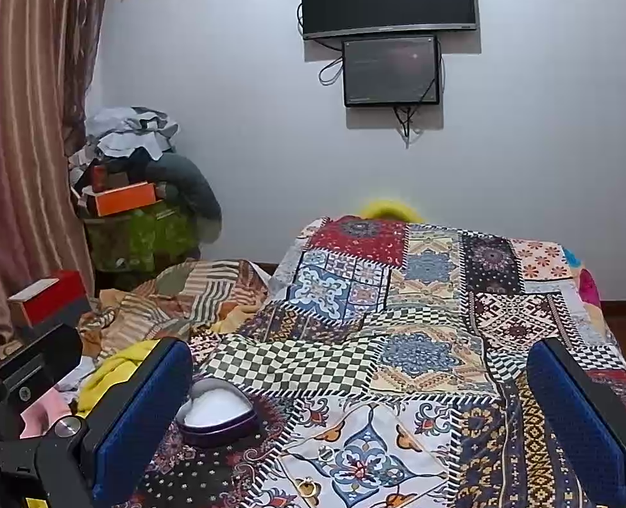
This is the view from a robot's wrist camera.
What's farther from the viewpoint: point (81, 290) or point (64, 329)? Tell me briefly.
Point (81, 290) sits farther back.

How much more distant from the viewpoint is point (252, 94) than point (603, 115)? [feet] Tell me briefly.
Point (252, 94) is farther by 1.6ft.

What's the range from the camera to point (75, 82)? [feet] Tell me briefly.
5.9ft or so.

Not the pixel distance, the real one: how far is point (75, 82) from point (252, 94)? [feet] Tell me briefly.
Roughly 3.6ft in a straight line.

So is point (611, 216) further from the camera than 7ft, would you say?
no

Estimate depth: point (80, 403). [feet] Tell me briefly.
Around 1.9ft.

